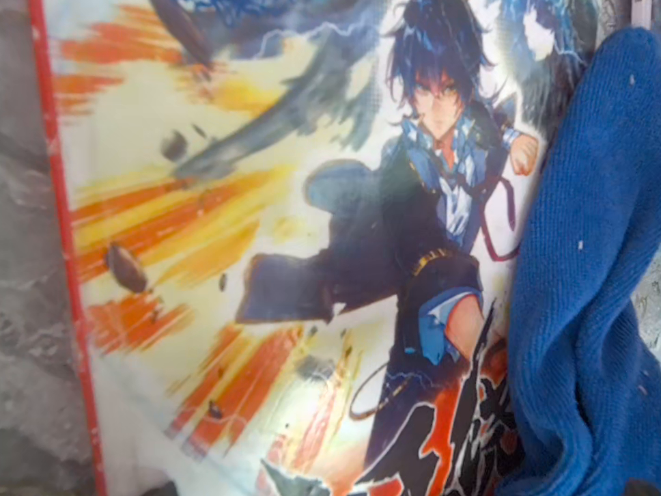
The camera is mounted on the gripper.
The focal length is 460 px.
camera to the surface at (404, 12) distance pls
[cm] Approx. 11.6 cm
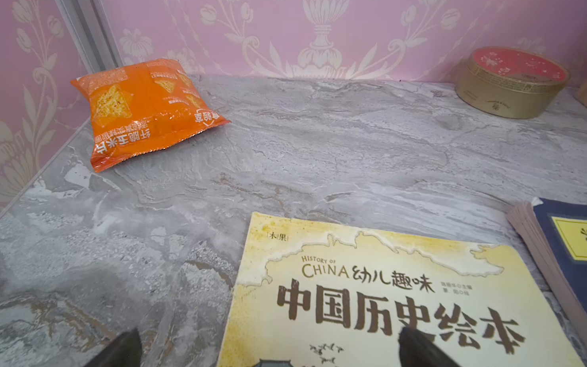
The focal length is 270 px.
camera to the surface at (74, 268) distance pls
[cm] Approx. 17.2 cm
